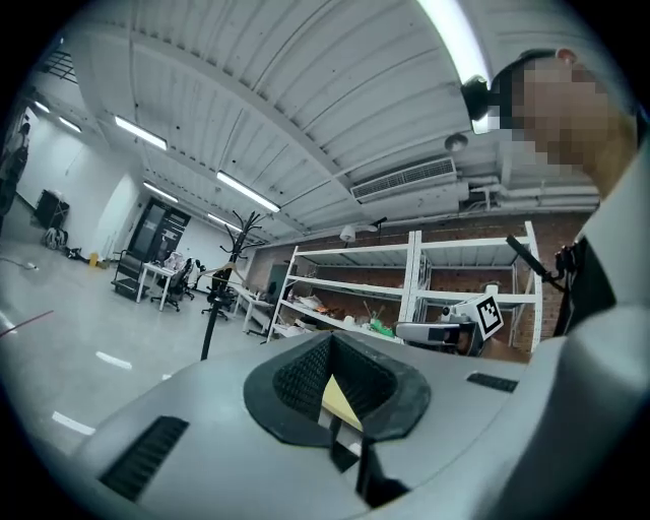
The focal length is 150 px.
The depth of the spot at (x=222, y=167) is 231 centimeters.
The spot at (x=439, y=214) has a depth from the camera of 173 centimeters.
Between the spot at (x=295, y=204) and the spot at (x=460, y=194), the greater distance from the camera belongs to the spot at (x=295, y=204).
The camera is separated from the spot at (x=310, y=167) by 204 centimeters.
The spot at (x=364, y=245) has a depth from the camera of 256 centimeters.
